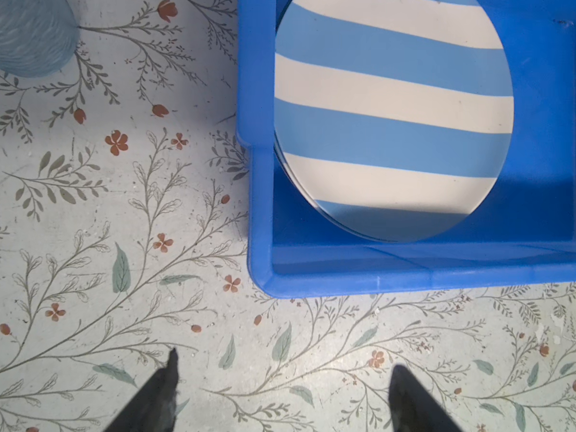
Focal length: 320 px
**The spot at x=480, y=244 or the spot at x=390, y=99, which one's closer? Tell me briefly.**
The closer one is the spot at x=390, y=99.

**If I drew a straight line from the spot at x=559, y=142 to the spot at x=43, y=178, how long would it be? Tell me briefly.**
roughly 47.2 centimeters

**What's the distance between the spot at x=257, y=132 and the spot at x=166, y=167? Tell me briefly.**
My estimate is 11.3 centimeters.

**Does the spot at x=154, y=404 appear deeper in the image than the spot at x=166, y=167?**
No

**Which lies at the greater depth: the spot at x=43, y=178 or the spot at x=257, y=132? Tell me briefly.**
The spot at x=43, y=178.

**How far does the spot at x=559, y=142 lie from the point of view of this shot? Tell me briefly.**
Looks like 33.8 centimeters.

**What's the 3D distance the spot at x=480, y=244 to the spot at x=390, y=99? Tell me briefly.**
Just about 15.8 centimeters.

